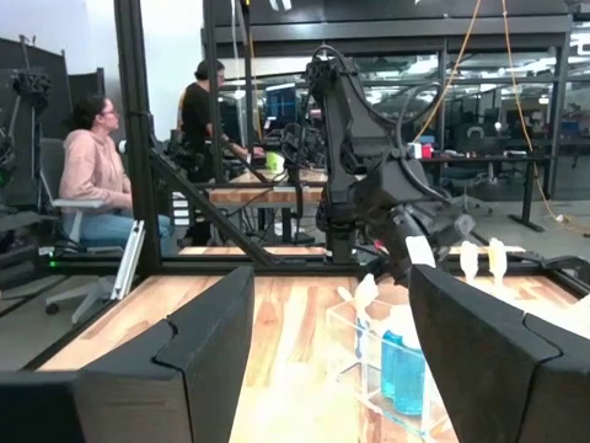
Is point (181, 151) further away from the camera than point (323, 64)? yes
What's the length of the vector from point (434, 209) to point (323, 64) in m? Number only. 0.347
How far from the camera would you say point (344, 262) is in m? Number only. 0.742
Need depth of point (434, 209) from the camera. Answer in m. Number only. 0.491
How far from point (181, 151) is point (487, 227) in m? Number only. 3.180
